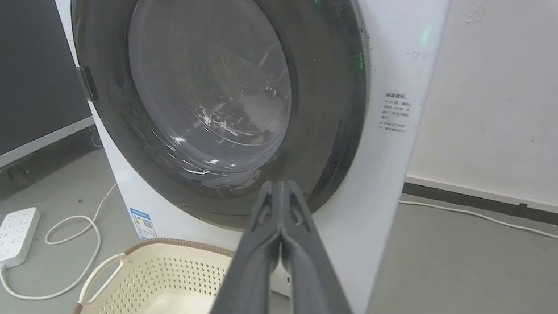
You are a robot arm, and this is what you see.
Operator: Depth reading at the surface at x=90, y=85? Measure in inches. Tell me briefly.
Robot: Seen from the camera, the surface at x=90, y=85 lies at a depth of 19.0 in.
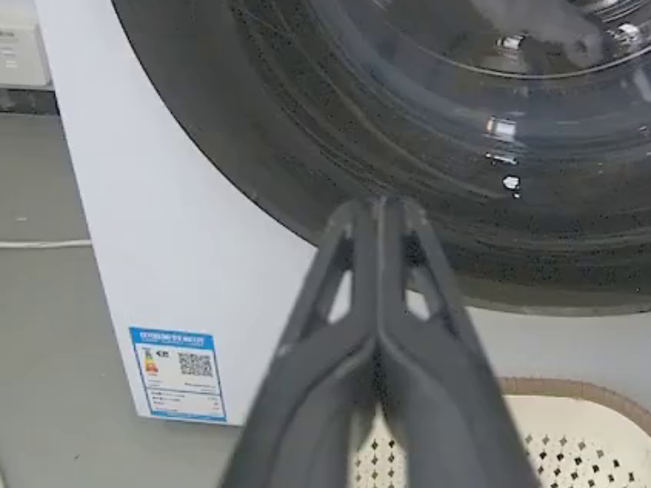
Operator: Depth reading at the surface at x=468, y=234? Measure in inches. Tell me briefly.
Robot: Seen from the camera, the surface at x=468, y=234 lies at a depth of 18.3 in.
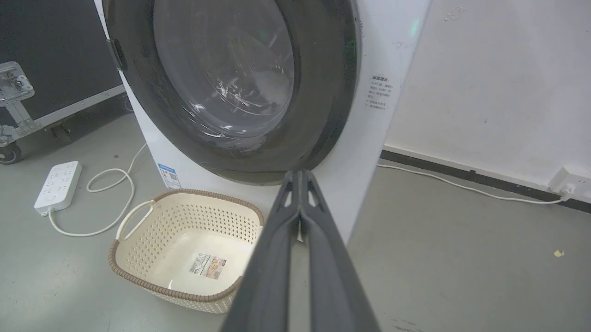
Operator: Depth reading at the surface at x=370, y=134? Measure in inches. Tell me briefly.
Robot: Seen from the camera, the surface at x=370, y=134 lies at a depth of 14.2 in.
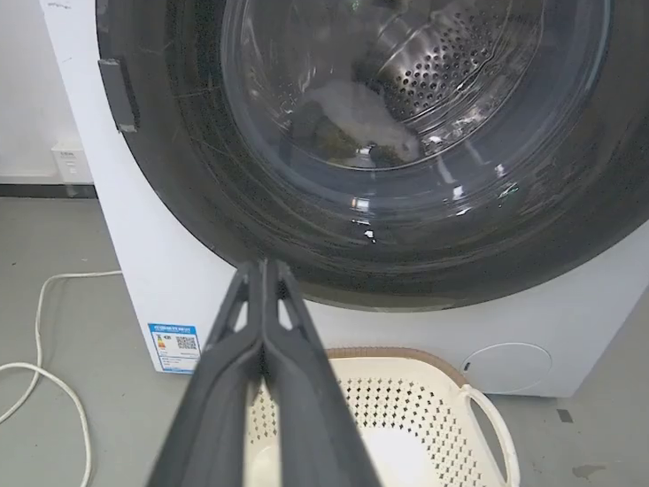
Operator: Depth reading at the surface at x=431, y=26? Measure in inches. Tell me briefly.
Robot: Seen from the camera, the surface at x=431, y=26 lies at a depth of 15.6 in.
